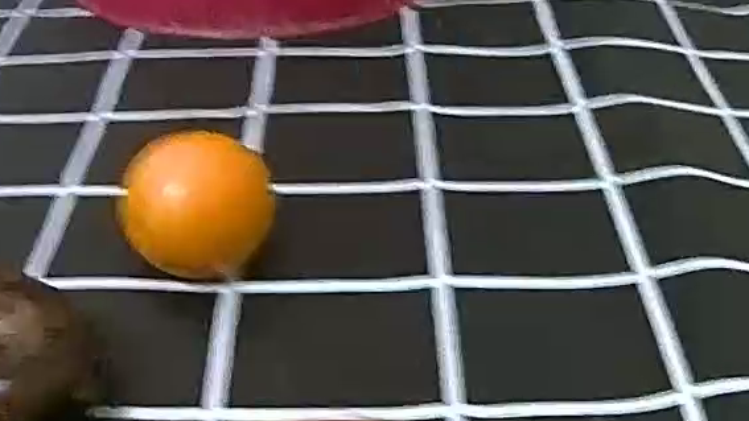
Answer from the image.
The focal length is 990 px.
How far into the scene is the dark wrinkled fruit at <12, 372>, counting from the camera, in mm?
170
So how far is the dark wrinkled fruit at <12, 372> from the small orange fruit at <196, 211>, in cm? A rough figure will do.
5
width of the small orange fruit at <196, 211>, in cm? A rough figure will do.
3
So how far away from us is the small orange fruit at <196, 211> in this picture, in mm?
205
